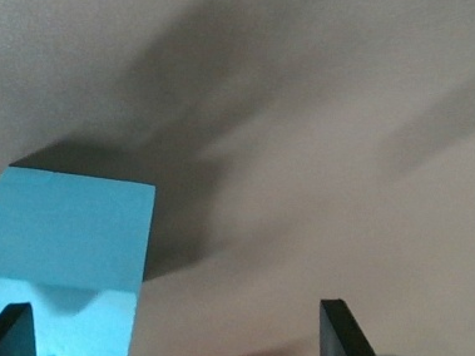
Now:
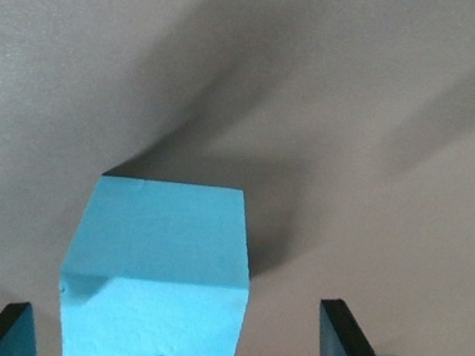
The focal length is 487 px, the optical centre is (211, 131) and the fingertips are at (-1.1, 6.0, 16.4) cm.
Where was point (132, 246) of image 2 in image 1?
[23, 243]
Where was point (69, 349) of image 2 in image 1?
out of view
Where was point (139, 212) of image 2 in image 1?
[39, 207]
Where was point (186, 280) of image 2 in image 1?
[74, 281]
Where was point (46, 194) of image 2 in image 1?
out of view
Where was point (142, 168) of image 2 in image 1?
[56, 159]
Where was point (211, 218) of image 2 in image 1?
[114, 216]
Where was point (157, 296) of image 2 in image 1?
[43, 296]
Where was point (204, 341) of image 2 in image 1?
[95, 342]
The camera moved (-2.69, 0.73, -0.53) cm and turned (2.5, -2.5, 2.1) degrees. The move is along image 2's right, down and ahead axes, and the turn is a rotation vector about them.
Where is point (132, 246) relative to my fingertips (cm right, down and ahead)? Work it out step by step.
Same point in image 1: (23, 243)
Lens distortion: small
With the camera's turn undone = (23, 243) rotated by (-2.5, 2.5, -2.1) degrees = (50, 270)
Parallax in x = 50 - 132 = -82 px
Pixels from centre = 50 - 211 = -161 px
Depth = (focal length * move right - pixels from centre * move ahead) / parallax = (487 * (-2.69) - (-161) * (-0.53)) / (-82) = (-1310.03 - 85.33) / (-82) = -1395.36 / (-82) = 17.0 cm
Right of the camera = (x - centre x) * depth / focal length = (132 - 211) * 17.0 / 487 = -2.8 cm
Down from the camera = (y - centre y) * depth / focal length = (246 - 131) * 17.0 / 487 = 4.0 cm
Offset = (right, down, depth) - fingertips = (-2.8, 4.0, 17.0) - (-1.1, 6.0, 16.4) = (-1.7, -2.0, 0.6) cm
Between the fingers? no
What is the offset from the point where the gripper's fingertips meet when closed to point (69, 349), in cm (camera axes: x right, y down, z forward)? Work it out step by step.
Same point in image 1: out of view, so can't triangulate
Estimated depth ~ 16.9 cm
Right of the camera = (x - centre x) * depth / focal length = (69 - 211) * 16.9 / 487 = -4.9 cm
Down from the camera = (y - centre y) * depth / focal length = (349 - 131) * 16.9 / 487 = 7.6 cm
Offset = (right, down, depth) - fingertips = (-4.9, 7.6, 16.9) - (-1.1, 6.0, 16.4) = (-3.8, 1.6, 0.5) cm
Between the fingers? maybe
